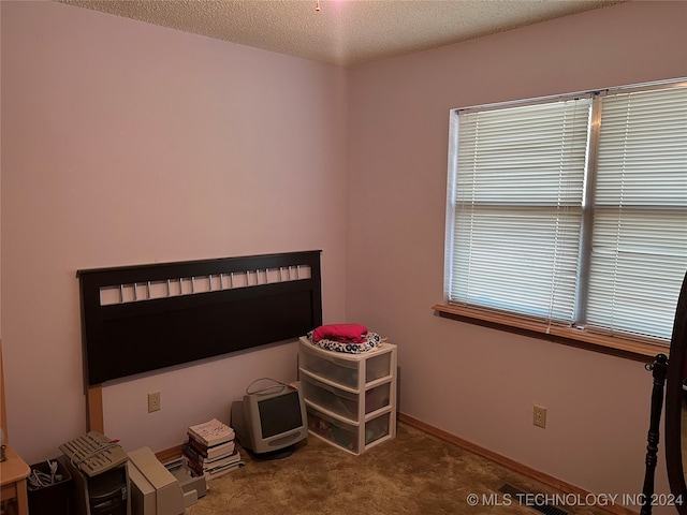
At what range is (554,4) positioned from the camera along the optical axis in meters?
2.29

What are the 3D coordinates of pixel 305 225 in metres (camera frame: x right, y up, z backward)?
(-0.26, 0.21, -3.37)

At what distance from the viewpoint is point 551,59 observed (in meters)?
2.48

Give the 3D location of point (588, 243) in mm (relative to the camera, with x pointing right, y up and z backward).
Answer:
(1206, 71, -2471)

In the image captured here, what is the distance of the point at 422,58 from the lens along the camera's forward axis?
302cm

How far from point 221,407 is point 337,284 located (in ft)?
3.75

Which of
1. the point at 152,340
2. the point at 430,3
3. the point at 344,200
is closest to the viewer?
the point at 430,3

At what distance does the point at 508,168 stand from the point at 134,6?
204 centimetres

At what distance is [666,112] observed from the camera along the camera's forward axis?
218 cm

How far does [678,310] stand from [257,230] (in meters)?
2.23

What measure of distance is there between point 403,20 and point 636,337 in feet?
6.19

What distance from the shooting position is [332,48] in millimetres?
3002

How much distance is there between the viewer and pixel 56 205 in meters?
2.37

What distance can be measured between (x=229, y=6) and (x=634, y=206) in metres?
2.08

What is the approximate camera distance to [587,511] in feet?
7.93

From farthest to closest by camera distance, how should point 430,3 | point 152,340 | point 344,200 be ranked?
point 344,200 > point 152,340 > point 430,3

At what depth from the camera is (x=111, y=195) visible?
253 cm

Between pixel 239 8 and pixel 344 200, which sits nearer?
pixel 239 8

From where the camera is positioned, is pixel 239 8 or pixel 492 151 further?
pixel 492 151

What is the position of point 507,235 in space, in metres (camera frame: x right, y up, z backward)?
(0.90, 0.12, -2.77)

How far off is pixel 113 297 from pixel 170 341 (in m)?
0.40

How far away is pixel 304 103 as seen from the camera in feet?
10.7

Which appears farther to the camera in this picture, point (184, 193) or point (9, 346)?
point (184, 193)
